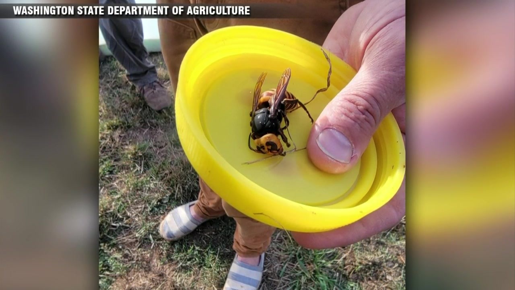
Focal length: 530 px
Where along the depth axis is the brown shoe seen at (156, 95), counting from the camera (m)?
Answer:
Approximately 2.205 m
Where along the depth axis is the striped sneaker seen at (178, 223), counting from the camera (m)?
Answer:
Approximately 2.079 m
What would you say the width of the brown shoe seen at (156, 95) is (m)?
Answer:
Approximately 0.103 m
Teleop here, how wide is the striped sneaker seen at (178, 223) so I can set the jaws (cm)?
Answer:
Approximately 11.2 cm
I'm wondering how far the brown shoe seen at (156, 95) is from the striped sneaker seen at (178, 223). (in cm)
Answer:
Approximately 54.3 cm
